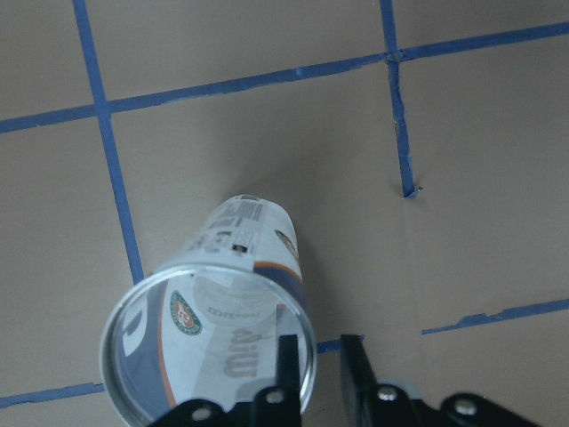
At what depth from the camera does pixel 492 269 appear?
36.5 centimetres

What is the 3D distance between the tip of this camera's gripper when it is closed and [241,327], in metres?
0.07

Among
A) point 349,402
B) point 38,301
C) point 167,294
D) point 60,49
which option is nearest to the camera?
point 349,402

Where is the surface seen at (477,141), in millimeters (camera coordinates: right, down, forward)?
(162, -60, 351)

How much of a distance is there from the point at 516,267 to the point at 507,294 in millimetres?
26

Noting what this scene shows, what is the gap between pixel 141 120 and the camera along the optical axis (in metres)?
0.34

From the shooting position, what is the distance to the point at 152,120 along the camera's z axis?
34.3 cm

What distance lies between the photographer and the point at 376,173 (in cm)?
35.3

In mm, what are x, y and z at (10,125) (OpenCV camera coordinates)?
(-232, -72, 341)

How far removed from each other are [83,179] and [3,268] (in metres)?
0.11

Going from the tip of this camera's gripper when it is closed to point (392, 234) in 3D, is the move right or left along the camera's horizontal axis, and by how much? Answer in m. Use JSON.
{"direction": "right", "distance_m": 0.079}

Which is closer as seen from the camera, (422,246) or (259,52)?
(259,52)

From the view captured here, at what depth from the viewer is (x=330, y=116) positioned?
0.35 m

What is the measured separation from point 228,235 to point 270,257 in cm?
2.7

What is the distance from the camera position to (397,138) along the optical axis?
34.9cm

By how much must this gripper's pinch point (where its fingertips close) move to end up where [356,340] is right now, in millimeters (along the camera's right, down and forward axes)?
(14, -11, -7)

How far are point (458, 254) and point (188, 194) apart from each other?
0.24 metres

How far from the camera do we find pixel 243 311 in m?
0.23

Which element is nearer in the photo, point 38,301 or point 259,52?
point 259,52

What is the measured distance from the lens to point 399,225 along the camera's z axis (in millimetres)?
358

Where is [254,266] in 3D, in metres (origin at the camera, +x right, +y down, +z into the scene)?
(-0.013, 0.021, 0.158)

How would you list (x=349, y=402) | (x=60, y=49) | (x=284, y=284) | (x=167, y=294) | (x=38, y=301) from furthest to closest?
(x=38, y=301) > (x=60, y=49) > (x=167, y=294) > (x=284, y=284) > (x=349, y=402)

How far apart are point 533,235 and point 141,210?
0.34m

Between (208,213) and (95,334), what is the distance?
5.89 inches

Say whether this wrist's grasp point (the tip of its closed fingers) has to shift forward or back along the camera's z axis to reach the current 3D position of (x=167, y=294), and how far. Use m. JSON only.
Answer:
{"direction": "forward", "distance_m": 0.040}

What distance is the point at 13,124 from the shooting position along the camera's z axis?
1.119 ft

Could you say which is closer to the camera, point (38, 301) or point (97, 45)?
point (97, 45)
